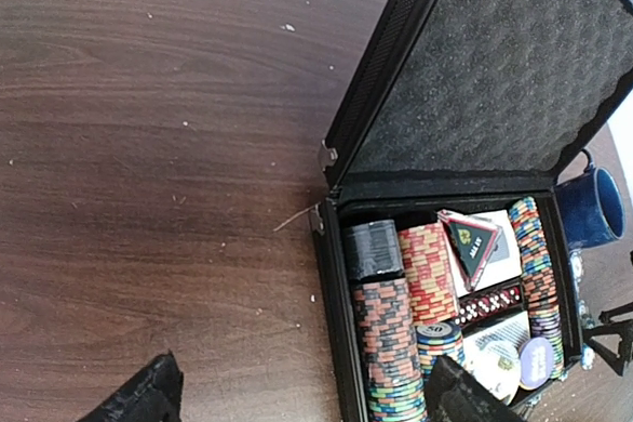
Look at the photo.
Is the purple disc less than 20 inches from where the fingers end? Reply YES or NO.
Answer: YES.
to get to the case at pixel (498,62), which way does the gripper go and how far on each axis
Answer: 4.8 inches to the right, then 3.1 inches up, then 6.0 inches forward.
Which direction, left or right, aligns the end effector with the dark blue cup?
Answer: Right.
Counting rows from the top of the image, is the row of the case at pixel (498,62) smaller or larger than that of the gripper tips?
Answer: Smaller.
